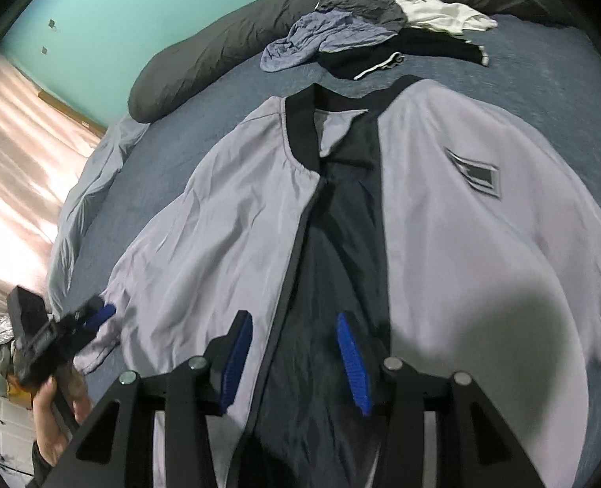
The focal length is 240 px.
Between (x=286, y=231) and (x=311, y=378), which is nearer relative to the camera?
(x=311, y=378)

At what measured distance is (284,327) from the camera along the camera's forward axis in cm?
18.6

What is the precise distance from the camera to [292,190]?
0.745ft

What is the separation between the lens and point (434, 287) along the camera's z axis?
0.130 m

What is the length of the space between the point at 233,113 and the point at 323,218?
1.222ft

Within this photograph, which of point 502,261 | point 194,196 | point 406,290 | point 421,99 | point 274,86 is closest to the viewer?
point 502,261

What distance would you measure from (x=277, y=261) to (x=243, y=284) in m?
0.040

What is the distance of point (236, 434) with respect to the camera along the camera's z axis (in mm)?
158

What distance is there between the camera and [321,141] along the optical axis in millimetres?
245

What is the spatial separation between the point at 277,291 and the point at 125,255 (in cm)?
30.2

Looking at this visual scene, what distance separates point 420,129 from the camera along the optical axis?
0.156 meters

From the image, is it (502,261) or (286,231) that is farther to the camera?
(286,231)

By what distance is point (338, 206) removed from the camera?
0.684 feet

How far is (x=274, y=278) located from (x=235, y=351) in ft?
0.385

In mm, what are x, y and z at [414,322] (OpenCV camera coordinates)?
(71, 48, 132)

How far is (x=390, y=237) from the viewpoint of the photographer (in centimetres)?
15.6

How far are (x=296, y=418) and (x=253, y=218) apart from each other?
18.6 cm

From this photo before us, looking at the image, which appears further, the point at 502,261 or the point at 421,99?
the point at 421,99

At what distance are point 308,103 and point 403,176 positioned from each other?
18.5 centimetres

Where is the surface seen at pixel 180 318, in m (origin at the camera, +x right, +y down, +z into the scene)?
(-0.126, 0.077, 0.224)

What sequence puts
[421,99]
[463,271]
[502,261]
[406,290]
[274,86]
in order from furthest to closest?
1. [274,86]
2. [421,99]
3. [406,290]
4. [463,271]
5. [502,261]

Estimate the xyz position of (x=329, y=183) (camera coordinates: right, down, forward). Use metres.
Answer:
(0.028, -0.058, 0.225)

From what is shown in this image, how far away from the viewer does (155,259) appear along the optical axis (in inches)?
9.76
